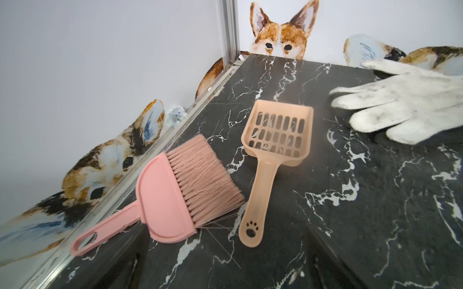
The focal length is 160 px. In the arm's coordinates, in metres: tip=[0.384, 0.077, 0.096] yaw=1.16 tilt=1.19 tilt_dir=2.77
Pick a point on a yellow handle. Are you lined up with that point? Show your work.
Yellow handle: pixel (253, 222)
Going straight down, the gripper lands at: (238, 256)
Error right in the picture ≈ 0.017 m
Error up in the picture ≈ 0.024 m
Picture right, in the arm's axes = (cos(yaw), sin(yaw)) = (cos(1.16), sin(1.16)) = (0.399, 0.917)
Picture up, in the arm's axes = (-sin(yaw), cos(yaw)) = (-0.917, 0.399)
Move = error right × picture right + error up × picture up = 0.017 × (0.399, 0.917) + 0.024 × (-0.917, 0.399) = (-0.015, 0.025) m
Goal = tip + move = (0.384, 0.077) + (-0.015, 0.025) = (0.369, 0.102) m
Distance to move = √((-0.015)² + 0.025²) = 0.029 m
Lined up (within 0.02 m)? 0.029 ≥ 0.02, so no
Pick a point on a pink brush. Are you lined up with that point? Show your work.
Pink brush: pixel (187, 192)
Going straight down, the gripper lands at: (238, 256)
Error right in the picture ≈ -0.059 m
Error up in the picture ≈ 0.064 m
Picture right, in the arm's axes = (cos(yaw), sin(yaw)) = (cos(1.16), sin(1.16)) = (0.399, 0.917)
Picture up, in the arm's axes = (-sin(yaw), cos(yaw)) = (-0.917, 0.399)
Move = error right × picture right + error up × picture up = -0.059 × (0.399, 0.917) + 0.064 × (-0.917, 0.399) = (-0.082, -0.029) m
Goal = tip + move = (0.384, 0.077) + (-0.082, -0.029) = (0.302, 0.048) m
Distance to move = √((-0.082)² + (-0.029)²) = 0.087 m
Lined up (within 0.02 m)? 0.087 ≥ 0.02, so no
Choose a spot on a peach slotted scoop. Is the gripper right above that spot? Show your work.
Peach slotted scoop: pixel (277, 134)
Going straight down, the gripper lands at: (238, 256)
Error right in the picture ≈ 0.067 m
Error up in the picture ≈ 0.142 m
Picture right, in the arm's axes = (cos(yaw), sin(yaw)) = (cos(1.16), sin(1.16)) = (0.399, 0.917)
Picture up, in the arm's axes = (-sin(yaw), cos(yaw)) = (-0.917, 0.399)
Move = error right × picture right + error up × picture up = 0.067 × (0.399, 0.917) + 0.142 × (-0.917, 0.399) = (-0.103, 0.118) m
Goal = tip + move = (0.384, 0.077) + (-0.103, 0.118) = (0.281, 0.195) m
Distance to move = √((-0.103)² + 0.118²) = 0.157 m
Lined up (within 0.02 m)? 0.157 ≥ 0.02, so no
